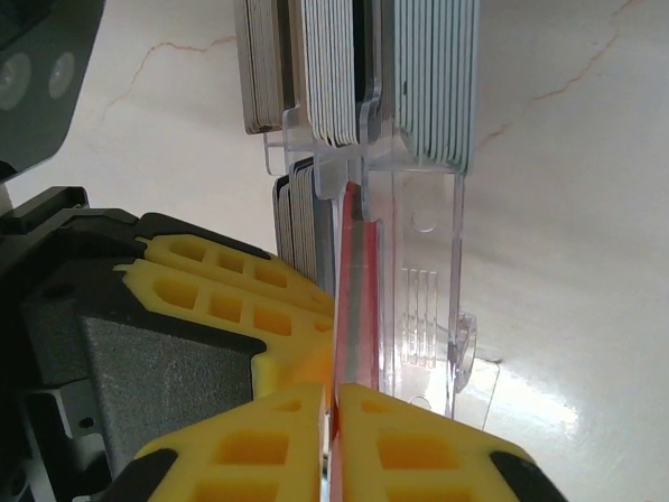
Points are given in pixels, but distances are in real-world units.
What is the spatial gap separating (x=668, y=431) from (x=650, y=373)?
0.025 meters

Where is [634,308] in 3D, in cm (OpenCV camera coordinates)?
(11.3, 2.2, 16.7)

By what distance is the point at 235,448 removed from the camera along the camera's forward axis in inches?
2.77

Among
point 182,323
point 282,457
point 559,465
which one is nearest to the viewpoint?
point 282,457

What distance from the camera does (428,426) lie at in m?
0.072

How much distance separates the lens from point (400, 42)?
2.76 inches

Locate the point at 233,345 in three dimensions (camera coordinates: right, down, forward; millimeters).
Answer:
(-21, 20, 92)

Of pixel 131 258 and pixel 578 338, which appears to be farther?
pixel 578 338

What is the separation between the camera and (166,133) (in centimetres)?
25.3

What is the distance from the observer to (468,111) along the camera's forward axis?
7.3 centimetres

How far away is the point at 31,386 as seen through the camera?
94mm

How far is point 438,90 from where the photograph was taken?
72 mm

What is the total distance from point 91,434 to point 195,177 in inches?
6.90

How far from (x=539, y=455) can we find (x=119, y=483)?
200 mm

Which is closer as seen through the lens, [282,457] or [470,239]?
[282,457]

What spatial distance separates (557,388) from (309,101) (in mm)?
165

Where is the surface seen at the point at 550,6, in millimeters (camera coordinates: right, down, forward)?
(75, -85, 152)

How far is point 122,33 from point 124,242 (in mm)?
198

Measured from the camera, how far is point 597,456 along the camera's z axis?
190mm

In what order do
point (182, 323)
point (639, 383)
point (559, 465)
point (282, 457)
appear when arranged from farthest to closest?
point (559, 465) → point (639, 383) → point (182, 323) → point (282, 457)

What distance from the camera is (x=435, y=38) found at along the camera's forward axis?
70mm

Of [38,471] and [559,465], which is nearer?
[38,471]

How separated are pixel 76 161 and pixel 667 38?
1.073 feet
